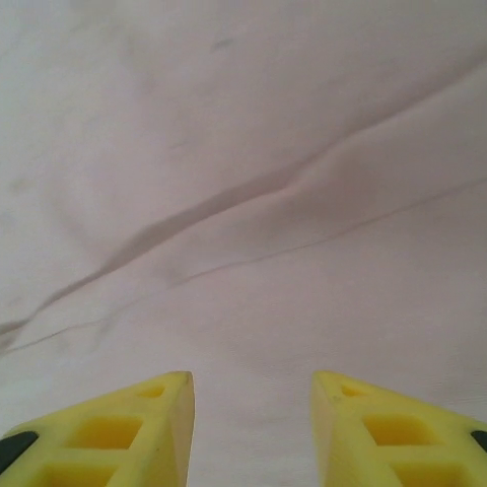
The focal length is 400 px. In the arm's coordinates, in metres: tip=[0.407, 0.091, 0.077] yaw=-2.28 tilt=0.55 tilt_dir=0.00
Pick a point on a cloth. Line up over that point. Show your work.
Cloth: pixel (254, 195)
Where the gripper would land: (310, 328)
Gap right in the picture ≈ -0.022 m
Gap up in the picture ≈ 0.050 m
Picture right, in the arm's axes = (cos(yaw), sin(yaw)) = (cos(-2.28), sin(-2.28)) = (-0.651, -0.759)
Picture up, in the arm's axes = (-sin(yaw), cos(yaw)) = (0.759, -0.651)
Move = gap right * picture right + gap up * picture up = -0.022 * (-0.651, -0.759) + 0.050 * (0.759, -0.651) = (0.052, -0.016) m
Target = tip + move = (0.407, 0.091) + (0.052, -0.016) = (0.459, 0.075) m
Length of the move = sqrt(0.052^2 + (-0.016)^2) = 0.054 m
Lined up before the move (within 0.02 m)? 0.054 >= 0.02, so no
